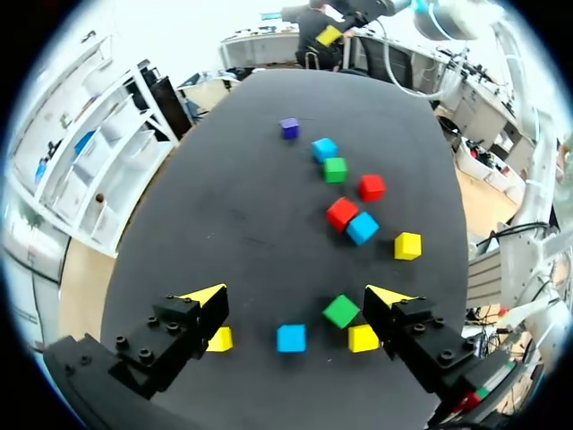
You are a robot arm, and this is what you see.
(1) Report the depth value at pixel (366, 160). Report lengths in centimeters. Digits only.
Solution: 33.0
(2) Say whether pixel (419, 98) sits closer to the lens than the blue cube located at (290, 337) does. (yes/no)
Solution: no
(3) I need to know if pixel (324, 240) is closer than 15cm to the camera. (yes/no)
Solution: no
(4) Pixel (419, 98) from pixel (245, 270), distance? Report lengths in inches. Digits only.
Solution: 29.4
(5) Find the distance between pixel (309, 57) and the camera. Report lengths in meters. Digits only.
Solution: 1.264
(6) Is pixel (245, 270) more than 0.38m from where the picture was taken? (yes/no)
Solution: no
